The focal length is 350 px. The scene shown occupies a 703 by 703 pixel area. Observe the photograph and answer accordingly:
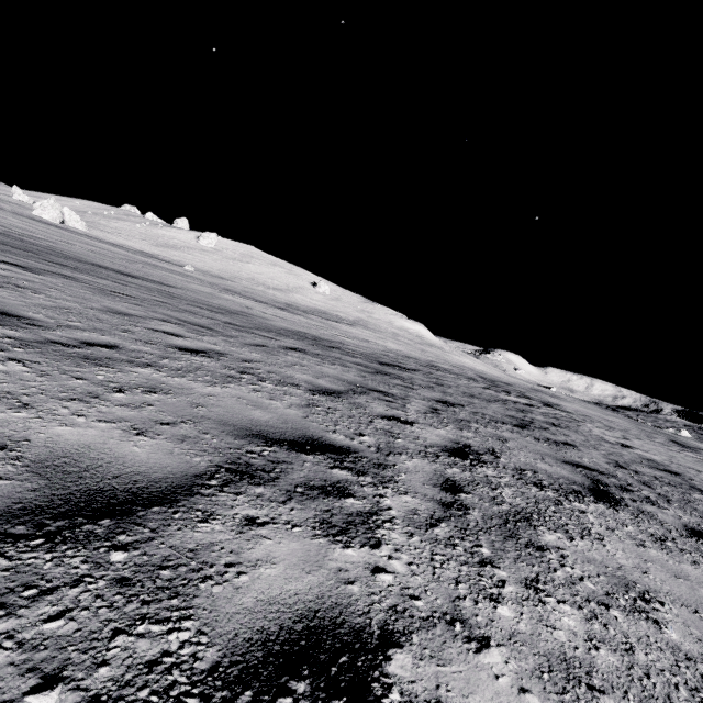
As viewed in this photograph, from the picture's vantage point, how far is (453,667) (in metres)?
1.38

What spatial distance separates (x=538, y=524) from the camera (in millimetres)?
3113

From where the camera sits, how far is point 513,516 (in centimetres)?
310

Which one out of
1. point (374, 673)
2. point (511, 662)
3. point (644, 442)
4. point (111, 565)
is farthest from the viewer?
point (644, 442)

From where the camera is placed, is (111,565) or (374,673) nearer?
(374,673)

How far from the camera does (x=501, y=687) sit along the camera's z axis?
1369mm

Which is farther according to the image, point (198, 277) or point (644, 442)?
point (198, 277)

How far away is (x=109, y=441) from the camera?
2160 mm

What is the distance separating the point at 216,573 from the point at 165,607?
24 cm

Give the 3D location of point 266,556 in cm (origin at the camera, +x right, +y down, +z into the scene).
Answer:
(-40, 96, 164)

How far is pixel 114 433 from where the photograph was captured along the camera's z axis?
2.27 m

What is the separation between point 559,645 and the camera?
67.1 inches

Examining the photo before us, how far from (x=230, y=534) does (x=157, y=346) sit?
3945 mm

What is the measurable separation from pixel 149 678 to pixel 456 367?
35474 millimetres

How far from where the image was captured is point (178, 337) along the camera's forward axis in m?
5.93

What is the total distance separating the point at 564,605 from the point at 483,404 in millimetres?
9489

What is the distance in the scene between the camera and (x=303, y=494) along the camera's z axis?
2.29m

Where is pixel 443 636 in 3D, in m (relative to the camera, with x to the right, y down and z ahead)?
(0.40, 1.23, 1.52)

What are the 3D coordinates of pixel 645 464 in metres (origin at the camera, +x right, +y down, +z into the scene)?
(8.06, 3.09, 9.64)

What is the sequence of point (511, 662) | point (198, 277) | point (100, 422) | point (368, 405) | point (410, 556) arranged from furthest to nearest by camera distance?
point (198, 277), point (368, 405), point (100, 422), point (410, 556), point (511, 662)

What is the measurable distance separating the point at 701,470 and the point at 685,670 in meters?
16.1

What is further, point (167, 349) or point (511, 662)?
point (167, 349)

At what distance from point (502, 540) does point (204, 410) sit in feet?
8.66
